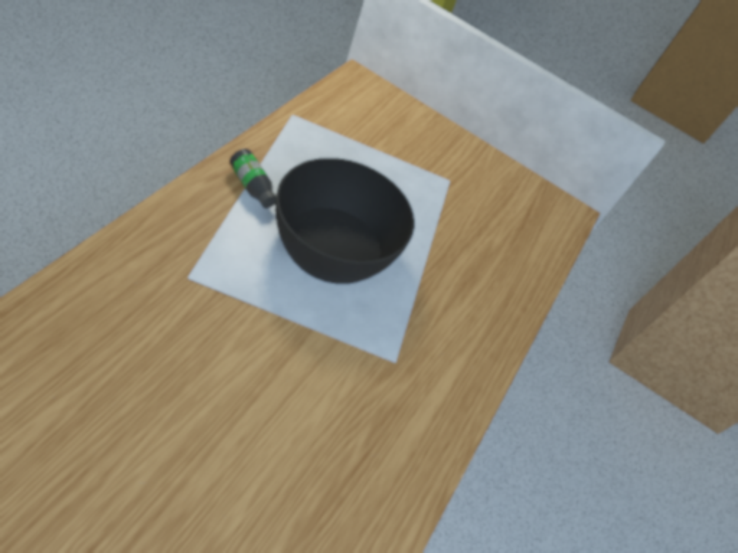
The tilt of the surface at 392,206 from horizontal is 77 degrees.
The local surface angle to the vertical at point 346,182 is 16 degrees.
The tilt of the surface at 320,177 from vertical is 14 degrees.
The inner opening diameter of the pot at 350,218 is 0.224 m.
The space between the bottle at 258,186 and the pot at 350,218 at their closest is 0.018 m.
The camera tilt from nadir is 41 degrees.
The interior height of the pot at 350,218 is 0.092 m.
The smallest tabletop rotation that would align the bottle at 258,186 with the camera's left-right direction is 57 degrees.
